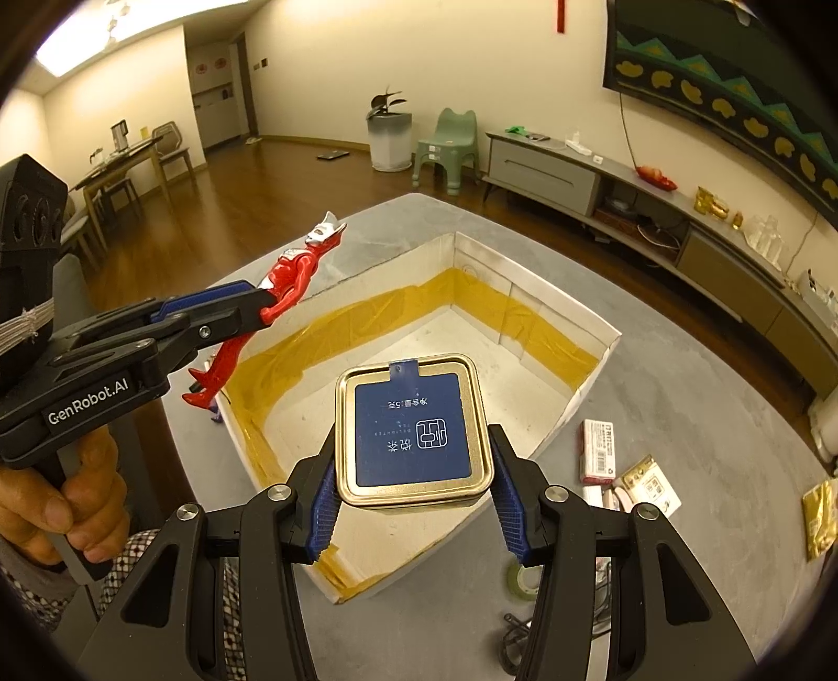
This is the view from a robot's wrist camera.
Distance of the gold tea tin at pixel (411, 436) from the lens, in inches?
approx. 3.7in

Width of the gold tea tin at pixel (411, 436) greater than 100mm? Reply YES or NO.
NO

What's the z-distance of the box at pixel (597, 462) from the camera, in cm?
approx. 27.7cm

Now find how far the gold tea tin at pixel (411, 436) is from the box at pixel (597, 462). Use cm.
approx. 27.8cm

